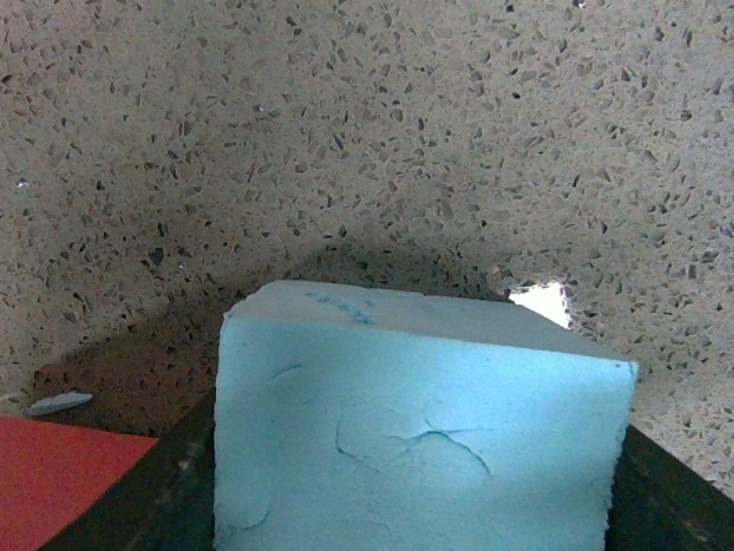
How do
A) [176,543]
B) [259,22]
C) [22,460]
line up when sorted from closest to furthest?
[176,543] → [22,460] → [259,22]

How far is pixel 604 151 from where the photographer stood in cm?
13.3

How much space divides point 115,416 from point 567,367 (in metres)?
0.108

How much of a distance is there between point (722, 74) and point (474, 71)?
58mm

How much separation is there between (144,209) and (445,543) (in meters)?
0.098

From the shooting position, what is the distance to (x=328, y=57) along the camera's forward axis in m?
0.129

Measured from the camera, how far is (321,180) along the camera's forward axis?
130mm

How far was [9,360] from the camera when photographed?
0.130m

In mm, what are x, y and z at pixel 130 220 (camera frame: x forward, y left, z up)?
(130, 56, 13)

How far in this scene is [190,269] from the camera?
131 millimetres

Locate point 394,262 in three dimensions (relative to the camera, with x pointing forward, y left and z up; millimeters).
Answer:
(133, -6, 3)

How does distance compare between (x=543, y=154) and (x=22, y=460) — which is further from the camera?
(x=543, y=154)

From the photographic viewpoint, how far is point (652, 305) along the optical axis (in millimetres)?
137

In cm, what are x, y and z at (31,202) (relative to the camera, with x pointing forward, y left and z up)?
(12.8, 8.0, 1.7)

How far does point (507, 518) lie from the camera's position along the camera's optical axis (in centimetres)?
7.8

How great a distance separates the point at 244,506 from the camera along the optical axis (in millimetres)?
77

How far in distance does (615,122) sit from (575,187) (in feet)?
0.057

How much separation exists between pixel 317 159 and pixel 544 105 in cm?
5.4

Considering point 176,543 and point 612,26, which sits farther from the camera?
point 612,26

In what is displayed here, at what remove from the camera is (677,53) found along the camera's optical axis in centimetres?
13.3

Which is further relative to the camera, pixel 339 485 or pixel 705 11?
pixel 705 11

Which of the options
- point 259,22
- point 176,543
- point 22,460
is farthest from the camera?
point 259,22

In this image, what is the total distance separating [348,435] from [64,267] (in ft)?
0.299
